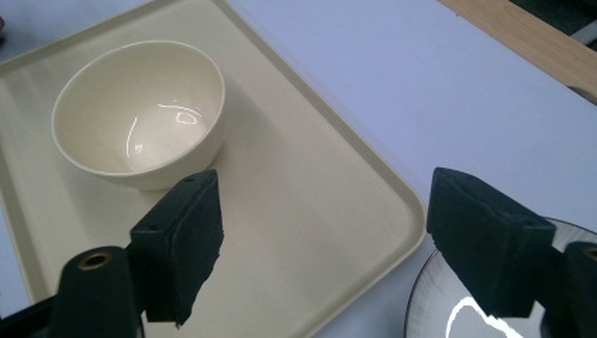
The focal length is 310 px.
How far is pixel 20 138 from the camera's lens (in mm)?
277

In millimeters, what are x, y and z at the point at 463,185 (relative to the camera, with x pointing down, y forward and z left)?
(4, 83, -45)

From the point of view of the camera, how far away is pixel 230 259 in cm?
22.6

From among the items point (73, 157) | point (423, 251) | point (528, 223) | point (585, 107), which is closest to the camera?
point (528, 223)

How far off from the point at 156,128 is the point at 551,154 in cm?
35.2

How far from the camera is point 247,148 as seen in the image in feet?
0.884

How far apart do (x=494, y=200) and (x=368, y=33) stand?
309 mm

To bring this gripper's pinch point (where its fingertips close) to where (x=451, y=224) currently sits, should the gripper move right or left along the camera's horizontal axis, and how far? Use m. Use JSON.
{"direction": "right", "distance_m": 0.034}

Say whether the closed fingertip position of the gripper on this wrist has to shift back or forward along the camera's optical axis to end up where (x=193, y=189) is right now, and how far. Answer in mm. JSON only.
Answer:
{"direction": "back", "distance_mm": 30}

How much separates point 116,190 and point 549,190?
14.08 inches

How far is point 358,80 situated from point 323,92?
1.52 inches

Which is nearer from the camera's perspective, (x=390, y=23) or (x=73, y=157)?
(x=73, y=157)

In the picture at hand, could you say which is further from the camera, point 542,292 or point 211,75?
point 211,75

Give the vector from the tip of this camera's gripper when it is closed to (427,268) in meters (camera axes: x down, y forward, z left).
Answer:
(0.057, 0.081, -0.073)

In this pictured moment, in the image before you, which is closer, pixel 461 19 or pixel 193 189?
pixel 193 189

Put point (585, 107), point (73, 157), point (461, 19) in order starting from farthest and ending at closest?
1. point (461, 19)
2. point (585, 107)
3. point (73, 157)

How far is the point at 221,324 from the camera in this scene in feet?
0.674

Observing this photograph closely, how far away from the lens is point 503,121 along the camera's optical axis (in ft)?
0.922

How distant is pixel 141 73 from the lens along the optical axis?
0.254 meters

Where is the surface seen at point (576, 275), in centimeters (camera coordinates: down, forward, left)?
(2.0, 5.6, -5.2)

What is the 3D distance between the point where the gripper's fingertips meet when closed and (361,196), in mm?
142

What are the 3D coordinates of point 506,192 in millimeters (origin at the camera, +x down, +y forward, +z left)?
(19, 249, -171)

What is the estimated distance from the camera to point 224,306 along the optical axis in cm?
21.1

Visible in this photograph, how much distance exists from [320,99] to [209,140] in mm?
115

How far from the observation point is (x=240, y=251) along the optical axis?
0.229 metres

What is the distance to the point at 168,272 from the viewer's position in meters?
0.065

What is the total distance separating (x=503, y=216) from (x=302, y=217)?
0.590ft
